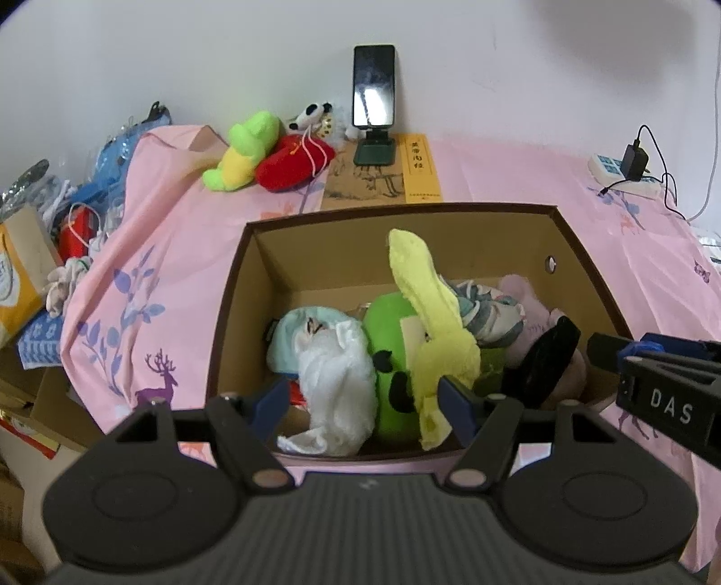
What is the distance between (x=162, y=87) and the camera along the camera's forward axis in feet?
1.62

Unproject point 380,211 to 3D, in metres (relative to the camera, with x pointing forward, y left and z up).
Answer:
(0.308, -0.007, 0.082)

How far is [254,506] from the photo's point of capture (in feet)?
0.16

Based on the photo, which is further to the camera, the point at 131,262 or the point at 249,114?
the point at 249,114

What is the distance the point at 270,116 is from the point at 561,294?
0.55 metres

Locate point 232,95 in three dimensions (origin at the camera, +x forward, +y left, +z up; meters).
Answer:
(0.537, 0.279, 0.407)

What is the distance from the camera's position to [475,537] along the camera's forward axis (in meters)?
0.04

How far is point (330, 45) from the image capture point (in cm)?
46.7

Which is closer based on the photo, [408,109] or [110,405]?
[110,405]

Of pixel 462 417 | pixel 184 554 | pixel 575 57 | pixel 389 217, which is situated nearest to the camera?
pixel 184 554

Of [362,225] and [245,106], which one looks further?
[245,106]

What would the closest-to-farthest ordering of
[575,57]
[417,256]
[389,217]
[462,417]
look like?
[462,417], [417,256], [389,217], [575,57]

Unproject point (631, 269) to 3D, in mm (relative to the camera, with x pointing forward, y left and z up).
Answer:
(390, -386, 45)

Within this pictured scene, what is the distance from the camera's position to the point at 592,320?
0.26 m

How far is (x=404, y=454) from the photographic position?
17.1 cm

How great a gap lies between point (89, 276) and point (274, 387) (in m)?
0.49

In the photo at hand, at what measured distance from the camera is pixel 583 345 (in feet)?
0.89

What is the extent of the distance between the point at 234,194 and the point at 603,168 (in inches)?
27.84

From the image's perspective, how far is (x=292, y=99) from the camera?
554mm

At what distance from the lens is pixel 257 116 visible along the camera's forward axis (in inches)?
20.46

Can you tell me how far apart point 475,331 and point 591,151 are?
64.2 cm

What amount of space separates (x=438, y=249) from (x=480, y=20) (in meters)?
0.45
